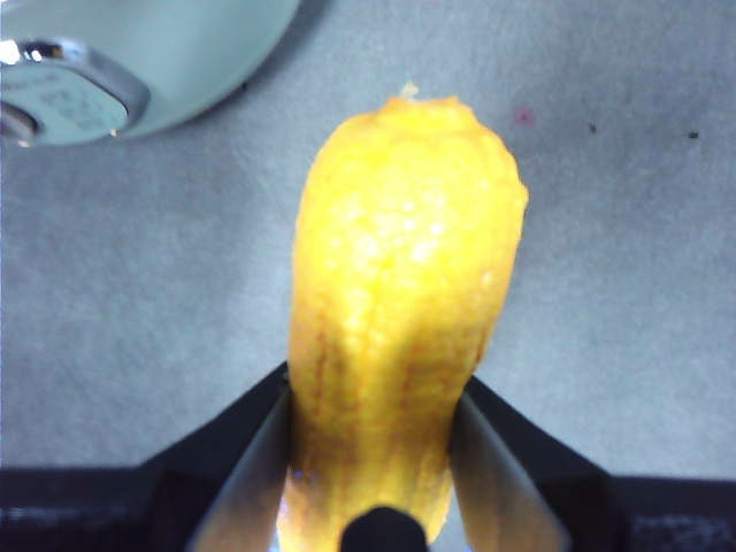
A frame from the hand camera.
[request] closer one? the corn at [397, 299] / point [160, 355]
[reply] Looks like the corn at [397, 299].
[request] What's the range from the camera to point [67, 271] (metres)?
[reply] Roughly 0.306 m.
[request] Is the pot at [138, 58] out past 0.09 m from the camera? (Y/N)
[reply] Y
